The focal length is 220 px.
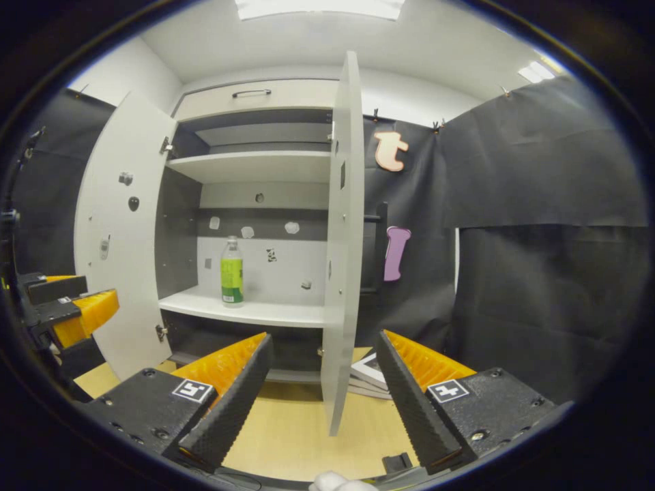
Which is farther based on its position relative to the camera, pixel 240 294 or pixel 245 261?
pixel 245 261

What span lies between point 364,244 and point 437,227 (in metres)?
0.42

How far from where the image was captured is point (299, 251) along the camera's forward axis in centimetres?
76.0

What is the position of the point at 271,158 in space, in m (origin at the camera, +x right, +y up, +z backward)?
(-0.141, 0.255, -0.510)

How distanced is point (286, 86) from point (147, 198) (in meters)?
0.51

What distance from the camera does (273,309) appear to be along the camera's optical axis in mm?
564

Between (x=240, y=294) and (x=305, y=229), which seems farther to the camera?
(x=305, y=229)

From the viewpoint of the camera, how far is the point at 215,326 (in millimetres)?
687

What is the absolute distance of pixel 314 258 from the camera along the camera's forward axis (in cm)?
76.7

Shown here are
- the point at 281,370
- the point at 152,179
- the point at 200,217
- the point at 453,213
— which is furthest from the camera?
the point at 453,213

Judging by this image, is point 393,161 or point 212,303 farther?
point 393,161

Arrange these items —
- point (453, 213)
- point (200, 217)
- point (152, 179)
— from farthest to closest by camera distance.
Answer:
1. point (453, 213)
2. point (200, 217)
3. point (152, 179)

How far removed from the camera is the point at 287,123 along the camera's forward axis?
0.58 meters

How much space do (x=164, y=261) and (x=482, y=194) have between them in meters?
1.21

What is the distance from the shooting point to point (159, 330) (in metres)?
0.43

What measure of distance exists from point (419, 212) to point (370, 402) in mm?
962

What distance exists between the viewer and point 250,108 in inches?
18.05

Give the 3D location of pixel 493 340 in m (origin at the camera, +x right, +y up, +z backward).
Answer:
(0.697, -0.441, -0.627)

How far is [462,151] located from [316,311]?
1048 mm

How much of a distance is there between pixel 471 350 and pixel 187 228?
1301 millimetres

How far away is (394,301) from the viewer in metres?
1.02

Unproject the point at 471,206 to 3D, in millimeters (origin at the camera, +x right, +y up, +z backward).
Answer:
(656, 202, -825)

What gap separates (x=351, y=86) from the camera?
228mm
